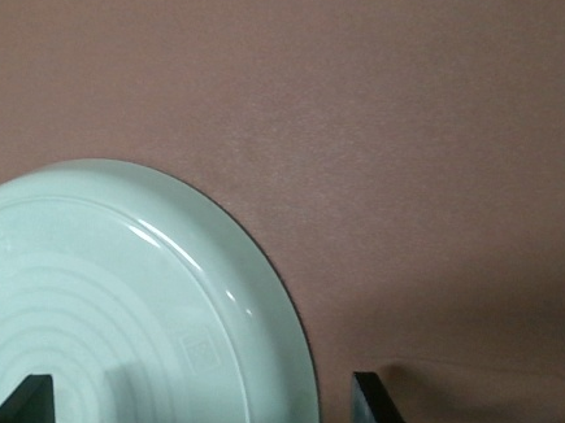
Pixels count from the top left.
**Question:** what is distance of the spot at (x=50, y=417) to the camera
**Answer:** 0.144 m.

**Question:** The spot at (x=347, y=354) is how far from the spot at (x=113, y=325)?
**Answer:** 0.079 m.

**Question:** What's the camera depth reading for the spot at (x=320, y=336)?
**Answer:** 0.167 m.

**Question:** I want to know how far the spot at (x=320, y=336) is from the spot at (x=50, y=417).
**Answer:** 0.086 m.

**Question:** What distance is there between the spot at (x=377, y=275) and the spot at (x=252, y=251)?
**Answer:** 0.041 m.

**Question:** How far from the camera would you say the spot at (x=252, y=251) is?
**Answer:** 0.172 m.

